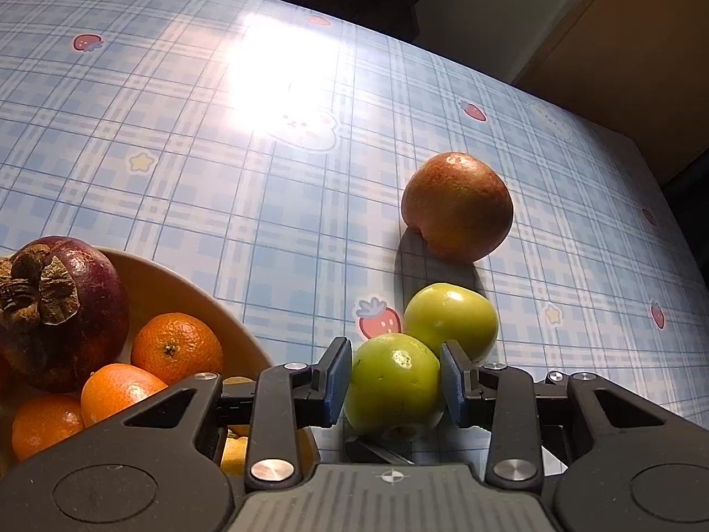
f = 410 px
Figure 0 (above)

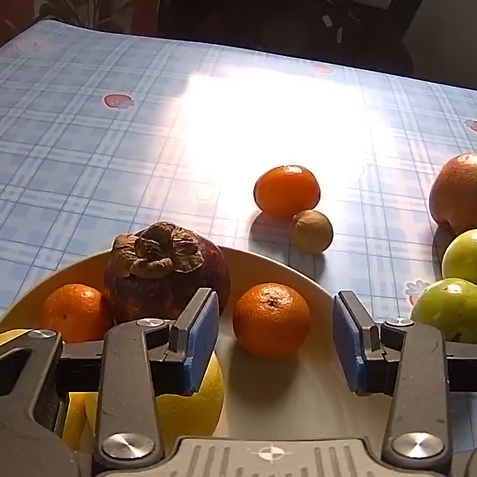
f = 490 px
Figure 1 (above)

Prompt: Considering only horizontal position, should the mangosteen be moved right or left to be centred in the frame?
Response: Right.

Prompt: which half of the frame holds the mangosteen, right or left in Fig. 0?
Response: Left.

